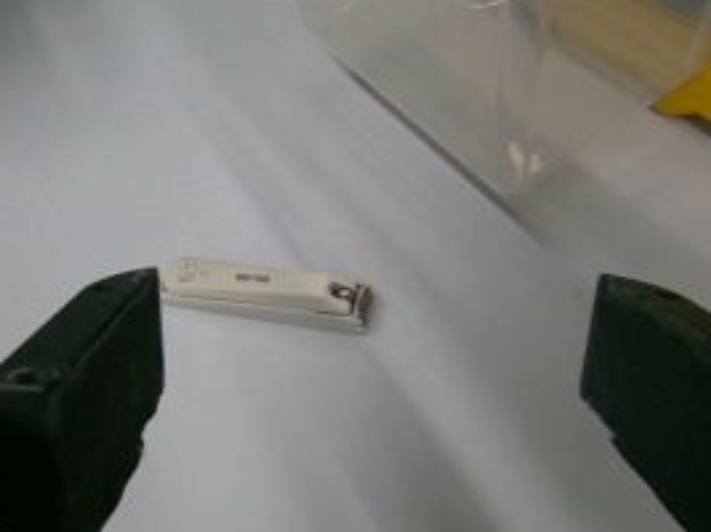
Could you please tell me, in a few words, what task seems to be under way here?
Probably picking up a nail clipper
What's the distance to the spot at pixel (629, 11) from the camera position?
About 135 mm from the camera.
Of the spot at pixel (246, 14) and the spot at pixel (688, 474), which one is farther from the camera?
I'd go with the spot at pixel (246, 14).
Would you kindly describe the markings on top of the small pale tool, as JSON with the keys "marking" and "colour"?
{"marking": "small printed lettering and a faint round design", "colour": "dark"}
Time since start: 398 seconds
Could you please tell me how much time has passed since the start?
398 seconds have passed since the start.
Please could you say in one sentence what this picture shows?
A cream-white nail clipper lies on a pale surface between two dark gripper fingers, with a clear plastic container and a bit of something yellow near the top right.
